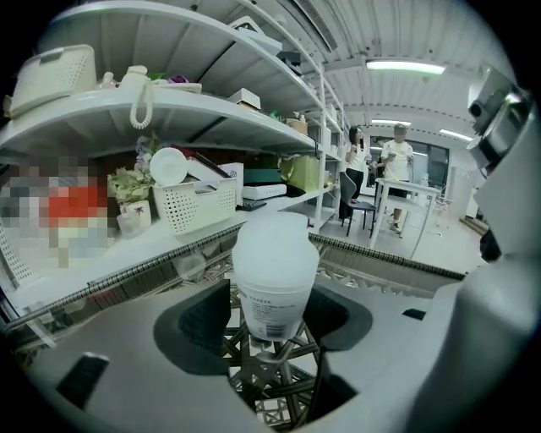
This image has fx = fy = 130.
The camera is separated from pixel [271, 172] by 70 cm.
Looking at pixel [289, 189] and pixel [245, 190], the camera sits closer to pixel [245, 190].
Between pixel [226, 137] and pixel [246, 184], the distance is 34 cm.
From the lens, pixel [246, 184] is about 69 cm away.
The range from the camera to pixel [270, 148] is 113 cm.
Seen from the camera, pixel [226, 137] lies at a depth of 70 cm.
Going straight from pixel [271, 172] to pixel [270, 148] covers 58 cm.
